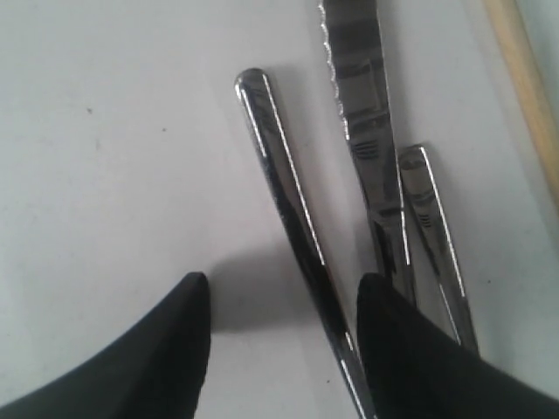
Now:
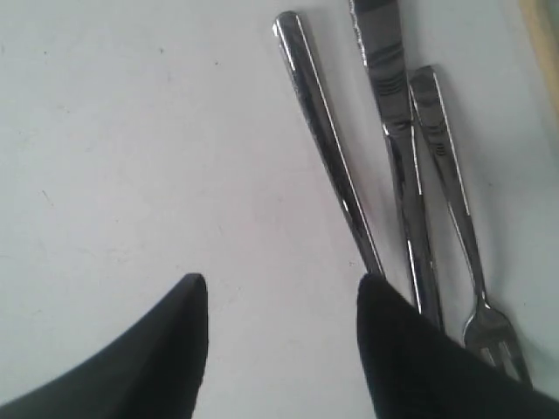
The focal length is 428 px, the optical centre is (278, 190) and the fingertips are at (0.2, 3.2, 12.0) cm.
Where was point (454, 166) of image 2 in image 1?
[445, 243]
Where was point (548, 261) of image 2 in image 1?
[550, 363]
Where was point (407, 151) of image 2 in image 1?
[397, 239]
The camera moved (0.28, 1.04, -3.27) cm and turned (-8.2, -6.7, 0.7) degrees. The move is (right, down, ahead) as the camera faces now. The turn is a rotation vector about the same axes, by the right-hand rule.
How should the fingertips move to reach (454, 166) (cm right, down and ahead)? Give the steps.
Match in image 1: (445, 243)
Lens distortion: small
Without the rotation = (445, 243) rotated by (8.2, 6.7, -0.7) degrees = (505, 180)
Disparity in x = 505 − 454 = 51 px
Pixels from centre = 505 − 278 = 227 px
Depth = (focal length × move right − pixels from centre × move ahead) ÷ disparity = (428 × 0.28 − 227 × (-3.27)) ÷ 51 = (119.84 − (-742.29)) ÷ 51 = 862.13 ÷ 51 = 16.9 cm
Right of the camera = (x − centre x) × depth ÷ focal length = (454 − 278) × 16.9 ÷ 428 = 6.9 cm
Down from the camera = (y − centre y) × depth ÷ focal length = (166 − 190) × 16.9 ÷ 428 = -0.9 cm
Offset = (right, down, depth) − fingertips = (6.9, -0.9, 16.9) − (0.2, 3.2, 12.0) = (6.7, -4.1, 4.9) cm
Between the fingers? no
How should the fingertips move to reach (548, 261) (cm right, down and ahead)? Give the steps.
Match in image 1: (550, 363)
Lens distortion: small
Without the rotation = (550, 363) rotated by (8.2, 6.7, -0.7) degrees = (613, 303)
Disparity in x = 613 − 548 = 65 px
Pixels from centre = 613 − 278 = 335 px
Depth = (focal length × move right − pixels from centre × move ahead) ÷ disparity = (428 × 0.28 − 335 × (-3.27)) ÷ 65 = (119.84 − (-1095.45)) ÷ 65 = 1215.29 ÷ 65 = 18.7 cm
Right of the camera ≈ 11.6 cm
Down from the camera ≈ 3.1 cm
Offset = (right, down, depth) − fingertips = (11.6, 3.1, 18.7) − (0.2, 3.2, 12.0) = (11.4, -0.1, 6.7) cm
Between the fingers? no
